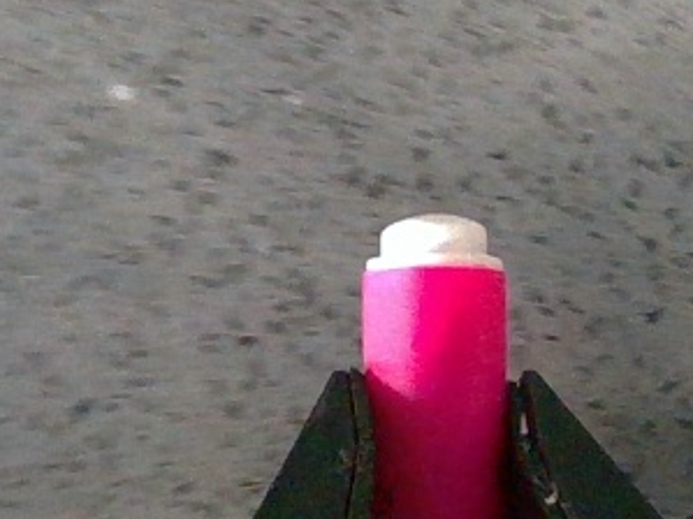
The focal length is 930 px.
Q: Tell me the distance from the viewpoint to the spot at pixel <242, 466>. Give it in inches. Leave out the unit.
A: 5.6
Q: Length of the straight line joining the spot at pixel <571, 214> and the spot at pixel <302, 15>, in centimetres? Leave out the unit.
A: 5.4
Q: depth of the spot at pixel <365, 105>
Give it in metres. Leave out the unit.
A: 0.142
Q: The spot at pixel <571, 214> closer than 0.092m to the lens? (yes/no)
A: No.
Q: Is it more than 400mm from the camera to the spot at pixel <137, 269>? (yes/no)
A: No.
